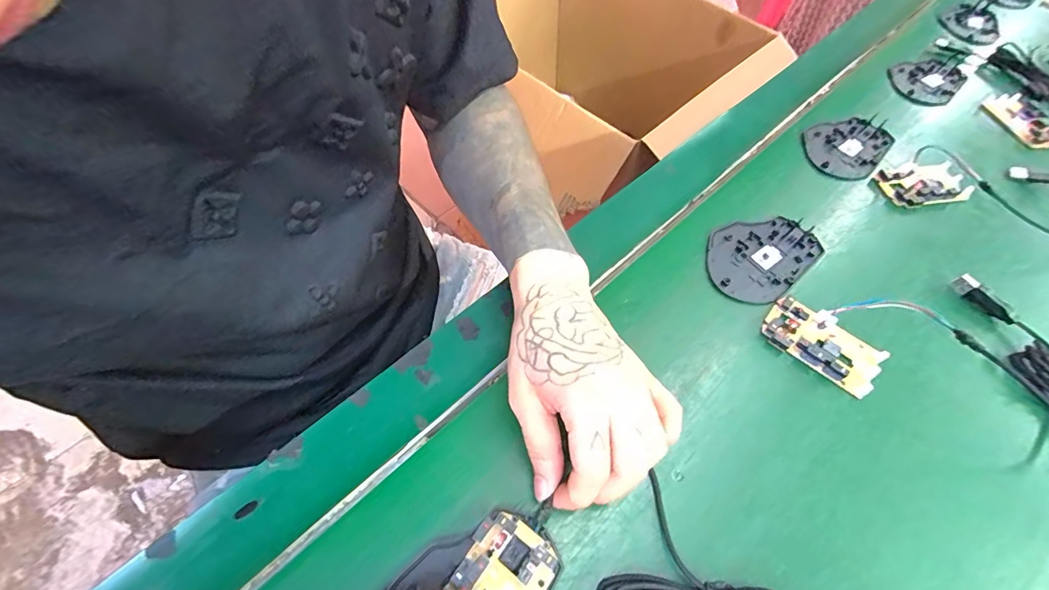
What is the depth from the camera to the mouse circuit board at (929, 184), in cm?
42.9
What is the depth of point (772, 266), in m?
0.371
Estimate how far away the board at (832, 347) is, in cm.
33.1
